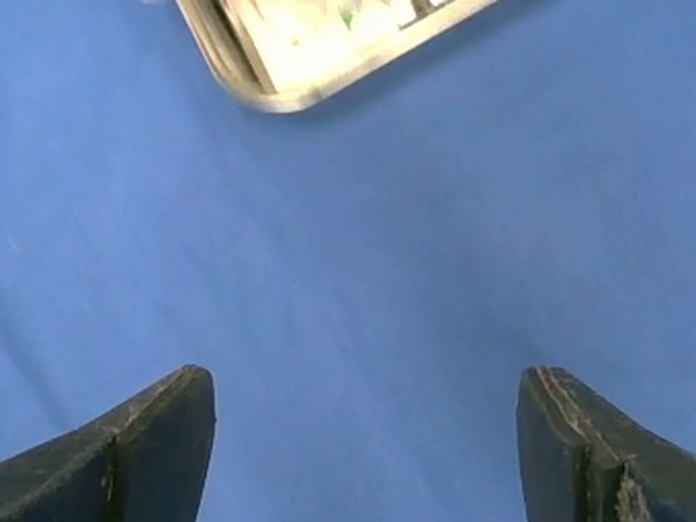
Q1. Report the depth value at point <430, 385>. Tell me briefly.
A1. Roughly 30.6 centimetres.

Q2. Estimate depth: point <359, 91>. Tell me briefly.
A2. Its depth is about 32.7 centimetres.

Q3. Is the gap between the camera and point <7, 349> smaller than 20 centimetres? (Y/N)
A3. N

Q4. Tell me the distance from the viewpoint to point <637, 277>. Tell me briefly.
A4. Somewhere near 29.4 centimetres.

Q5. How far off is point <152, 392> from whoever took this picture? Tell me briefly.
A5. About 12.6 centimetres from the camera.

Q6. What distance separates point <469, 99> from the camera? Tell me briefly.
A6. Point <469, 99> sits about 31.7 centimetres away.

